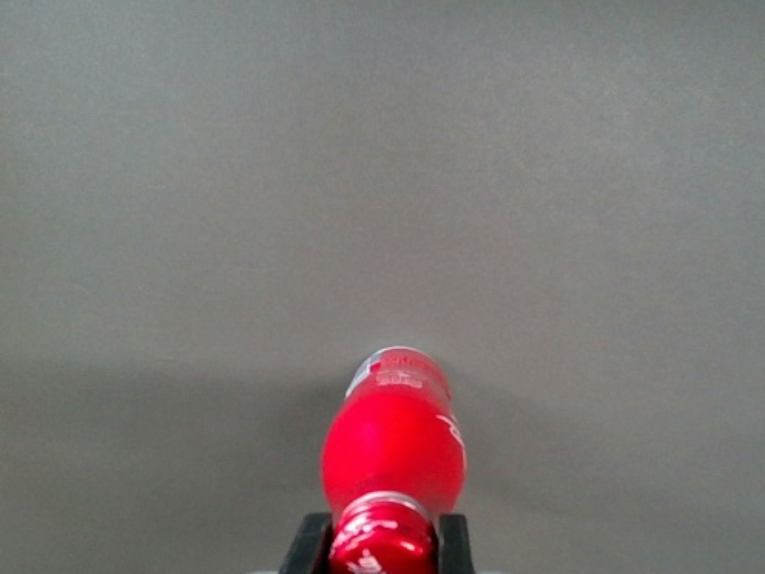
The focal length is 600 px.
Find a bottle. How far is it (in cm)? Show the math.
Location: (395, 449)
Endpoints: (324, 490), (460, 490)
Size in the image = 460 - 324 = 136 px
Physical size: about 4.2 cm
Distance from the camera = focal length * physical size / size in the image = 600 * 4.2 / 136 = 18.5 cm
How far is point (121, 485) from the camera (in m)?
0.321
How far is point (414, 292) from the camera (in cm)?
30.6
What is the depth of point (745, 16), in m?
0.287
